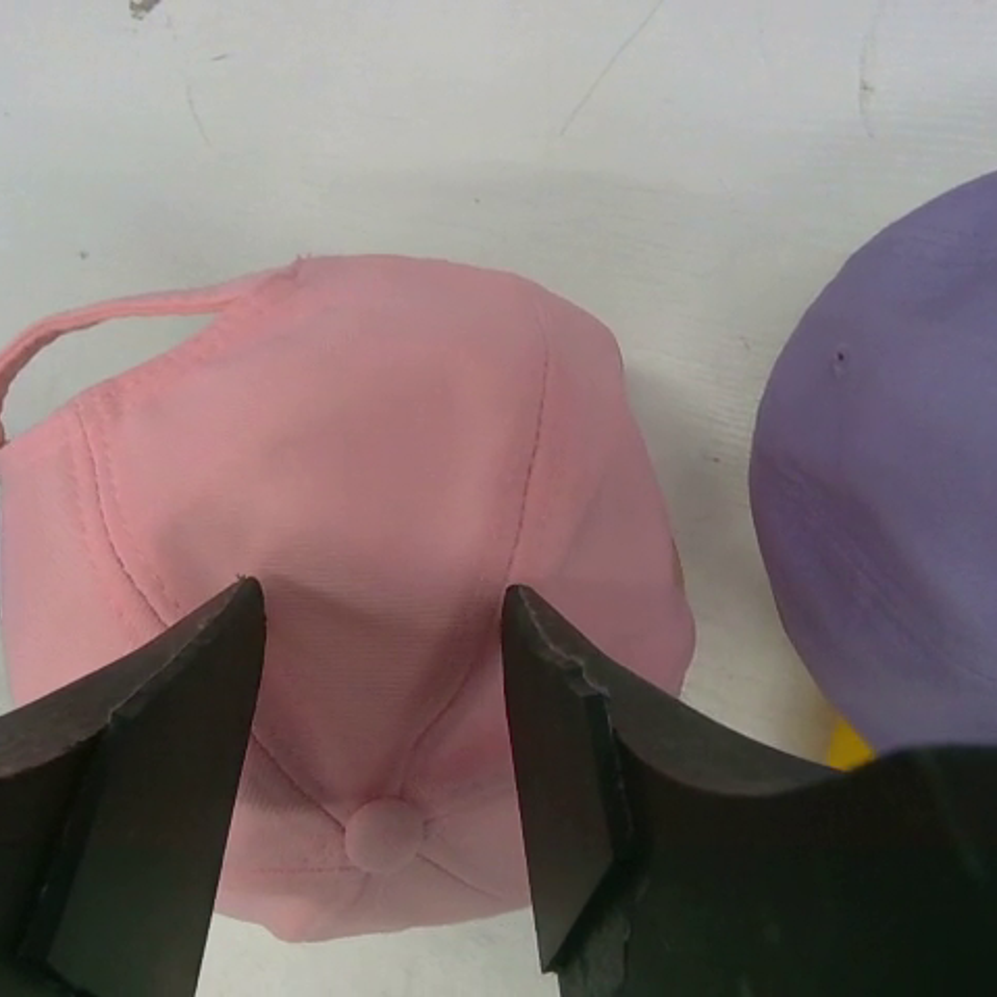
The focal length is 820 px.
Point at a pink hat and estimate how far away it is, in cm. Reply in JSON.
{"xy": [394, 438], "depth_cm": 15.7}
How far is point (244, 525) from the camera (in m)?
0.150
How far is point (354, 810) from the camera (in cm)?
16.0
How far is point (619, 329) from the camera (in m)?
0.353
